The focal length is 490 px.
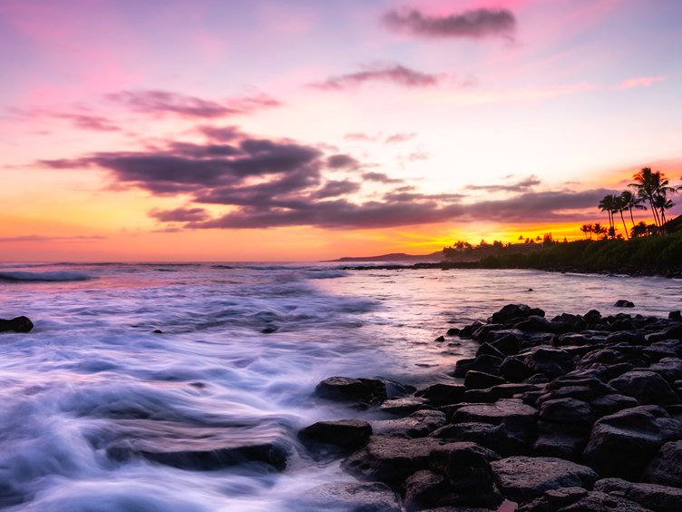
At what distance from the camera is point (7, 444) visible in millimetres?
4415

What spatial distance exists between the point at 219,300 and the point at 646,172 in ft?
229

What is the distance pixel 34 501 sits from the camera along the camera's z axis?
3391 millimetres

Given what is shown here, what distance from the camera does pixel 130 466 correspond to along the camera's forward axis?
4.09 m

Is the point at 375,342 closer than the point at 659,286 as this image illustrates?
Yes

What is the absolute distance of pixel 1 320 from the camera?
10354 mm

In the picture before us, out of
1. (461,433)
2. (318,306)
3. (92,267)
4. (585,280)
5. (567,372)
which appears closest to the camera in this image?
(461,433)

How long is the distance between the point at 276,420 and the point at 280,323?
867cm

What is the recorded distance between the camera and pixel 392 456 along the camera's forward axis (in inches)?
144

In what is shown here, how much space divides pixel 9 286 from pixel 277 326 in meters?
20.3

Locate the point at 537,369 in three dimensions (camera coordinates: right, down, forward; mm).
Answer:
(2562, 1514, 6451)

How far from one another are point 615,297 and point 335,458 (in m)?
17.7

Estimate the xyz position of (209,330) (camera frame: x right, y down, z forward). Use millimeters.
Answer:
(-3319, 1909, 12106)

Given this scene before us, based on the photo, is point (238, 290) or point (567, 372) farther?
point (238, 290)

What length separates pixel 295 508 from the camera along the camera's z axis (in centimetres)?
325

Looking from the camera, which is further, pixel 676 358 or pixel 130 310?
pixel 130 310

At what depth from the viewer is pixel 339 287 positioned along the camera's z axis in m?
29.7

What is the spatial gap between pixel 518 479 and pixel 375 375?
4.14 m

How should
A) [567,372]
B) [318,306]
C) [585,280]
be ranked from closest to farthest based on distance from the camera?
[567,372] → [318,306] → [585,280]

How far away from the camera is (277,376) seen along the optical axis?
7550 mm

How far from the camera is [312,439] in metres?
4.53

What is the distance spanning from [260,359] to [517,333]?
474cm

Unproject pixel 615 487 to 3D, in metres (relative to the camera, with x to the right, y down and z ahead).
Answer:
(1.71, 1.46, 3.04)
